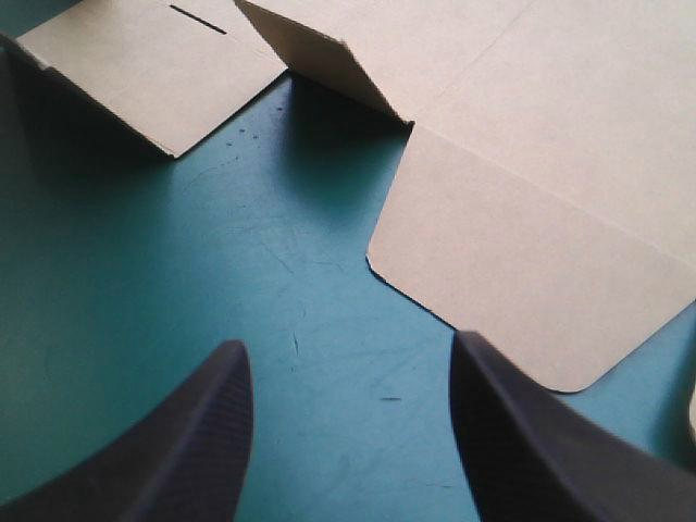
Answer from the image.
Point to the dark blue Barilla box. I can't tell, because I don't see any dark blue Barilla box.
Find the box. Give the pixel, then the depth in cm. (543, 163), 32.1 centimetres
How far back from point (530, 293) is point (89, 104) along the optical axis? 8.2 centimetres
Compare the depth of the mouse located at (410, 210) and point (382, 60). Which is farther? This photo doesn't show any mouse.
